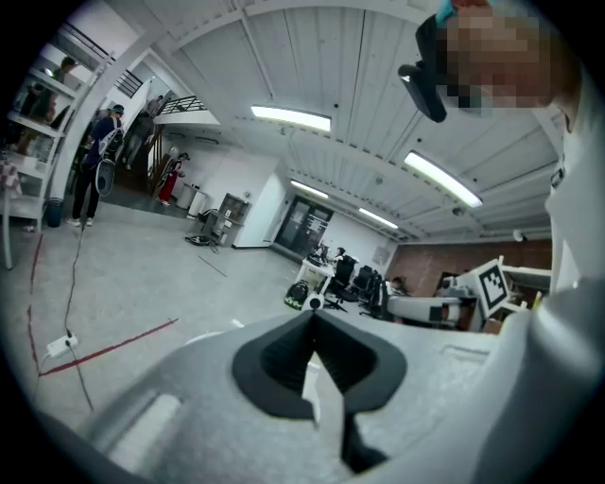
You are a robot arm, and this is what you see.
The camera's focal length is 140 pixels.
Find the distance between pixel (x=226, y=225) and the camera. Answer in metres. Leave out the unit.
3.36
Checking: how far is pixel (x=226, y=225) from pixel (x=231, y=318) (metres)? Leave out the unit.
2.62
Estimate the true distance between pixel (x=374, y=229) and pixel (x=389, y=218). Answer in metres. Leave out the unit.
0.95
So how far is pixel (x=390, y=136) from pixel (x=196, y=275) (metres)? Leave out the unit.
3.58
